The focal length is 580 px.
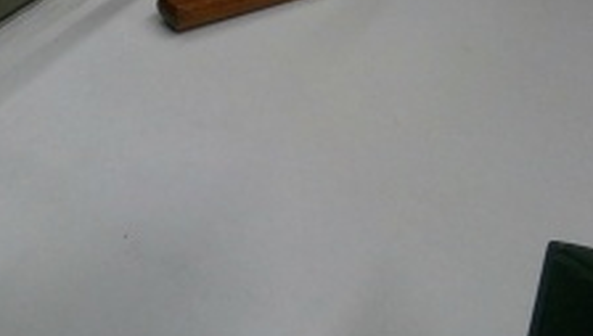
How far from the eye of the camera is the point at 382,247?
0.567ft

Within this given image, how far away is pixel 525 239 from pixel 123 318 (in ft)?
0.404

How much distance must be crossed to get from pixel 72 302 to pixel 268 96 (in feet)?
0.344

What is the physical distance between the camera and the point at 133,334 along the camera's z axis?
136 millimetres

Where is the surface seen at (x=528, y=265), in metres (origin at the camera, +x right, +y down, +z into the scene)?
(0.067, 0.029, 0.180)

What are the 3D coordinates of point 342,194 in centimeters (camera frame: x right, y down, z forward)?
(1.4, 0.9, 18.5)

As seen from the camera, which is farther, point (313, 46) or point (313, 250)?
point (313, 46)

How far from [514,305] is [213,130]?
104 mm

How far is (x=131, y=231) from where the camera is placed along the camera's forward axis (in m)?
0.157

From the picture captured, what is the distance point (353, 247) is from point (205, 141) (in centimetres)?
5.9

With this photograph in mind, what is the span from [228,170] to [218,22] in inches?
3.24

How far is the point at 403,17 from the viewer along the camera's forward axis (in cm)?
26.5

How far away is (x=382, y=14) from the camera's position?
0.263m

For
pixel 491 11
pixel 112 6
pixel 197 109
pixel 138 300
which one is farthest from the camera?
pixel 491 11

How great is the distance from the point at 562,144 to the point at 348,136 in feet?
0.256

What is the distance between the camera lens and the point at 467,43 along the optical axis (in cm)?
25.9

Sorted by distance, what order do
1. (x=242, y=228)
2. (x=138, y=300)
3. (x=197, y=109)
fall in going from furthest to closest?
(x=197, y=109) → (x=242, y=228) → (x=138, y=300)

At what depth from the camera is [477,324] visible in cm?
16.1

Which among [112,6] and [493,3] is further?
[493,3]

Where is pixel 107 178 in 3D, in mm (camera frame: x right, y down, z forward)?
(-58, 3, 169)

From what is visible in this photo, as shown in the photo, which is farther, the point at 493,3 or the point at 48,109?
the point at 493,3

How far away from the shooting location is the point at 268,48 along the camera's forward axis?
231 mm

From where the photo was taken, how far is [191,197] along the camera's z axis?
0.171 metres
